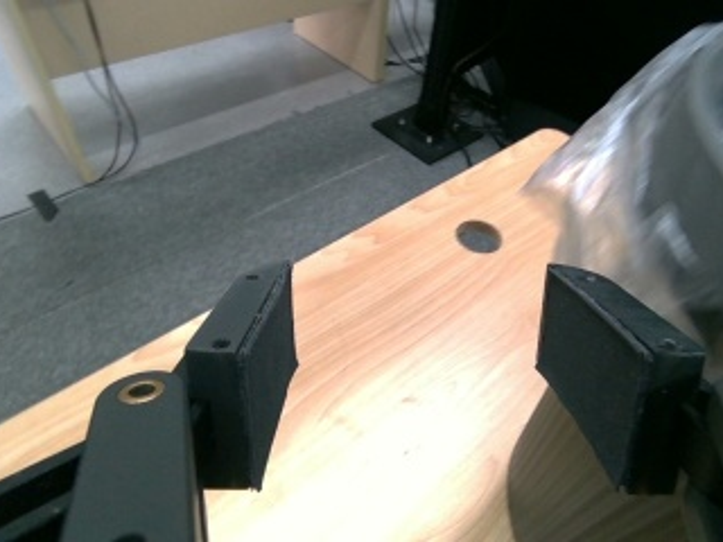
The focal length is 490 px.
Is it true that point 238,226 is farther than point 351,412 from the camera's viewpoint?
Yes

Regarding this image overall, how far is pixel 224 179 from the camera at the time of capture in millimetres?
1579

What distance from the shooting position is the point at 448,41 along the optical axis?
1530 millimetres

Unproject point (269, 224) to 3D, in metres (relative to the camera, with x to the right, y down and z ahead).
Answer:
(-0.268, -0.136, 1.450)

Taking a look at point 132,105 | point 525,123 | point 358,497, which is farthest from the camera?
point 132,105

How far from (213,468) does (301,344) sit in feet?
1.143

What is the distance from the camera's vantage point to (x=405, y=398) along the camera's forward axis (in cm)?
39.2

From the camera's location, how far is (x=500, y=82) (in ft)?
5.549

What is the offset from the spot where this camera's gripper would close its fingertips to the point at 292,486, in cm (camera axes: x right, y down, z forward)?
(-6.1, 14.3, 23.0)

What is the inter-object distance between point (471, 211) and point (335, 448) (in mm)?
304

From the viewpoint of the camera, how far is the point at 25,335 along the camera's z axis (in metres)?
1.168

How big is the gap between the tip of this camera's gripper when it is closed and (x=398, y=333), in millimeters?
324

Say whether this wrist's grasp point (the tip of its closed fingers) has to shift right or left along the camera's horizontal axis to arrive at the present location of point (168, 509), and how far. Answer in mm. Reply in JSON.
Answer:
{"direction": "left", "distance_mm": 32}

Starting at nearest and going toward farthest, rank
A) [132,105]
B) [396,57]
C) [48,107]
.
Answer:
[48,107] → [132,105] → [396,57]

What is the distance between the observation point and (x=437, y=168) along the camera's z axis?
1.667 metres

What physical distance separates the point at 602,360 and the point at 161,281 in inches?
52.76

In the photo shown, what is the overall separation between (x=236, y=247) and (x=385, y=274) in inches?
38.74

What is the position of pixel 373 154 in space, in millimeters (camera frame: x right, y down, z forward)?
(44, -404, 1702)

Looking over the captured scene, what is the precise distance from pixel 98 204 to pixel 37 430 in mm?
1277

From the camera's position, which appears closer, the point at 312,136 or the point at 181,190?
the point at 181,190

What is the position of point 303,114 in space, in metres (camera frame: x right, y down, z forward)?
(-0.217, -0.593, 1.855)

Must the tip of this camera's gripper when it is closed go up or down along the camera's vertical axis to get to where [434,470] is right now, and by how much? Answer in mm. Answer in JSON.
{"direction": "down", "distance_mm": 138}

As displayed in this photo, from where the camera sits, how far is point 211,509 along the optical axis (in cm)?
33.1

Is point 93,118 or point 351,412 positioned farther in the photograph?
point 93,118

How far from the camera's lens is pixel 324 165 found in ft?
5.416

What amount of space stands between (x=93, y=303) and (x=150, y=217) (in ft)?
1.051

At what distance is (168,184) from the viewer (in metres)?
1.549
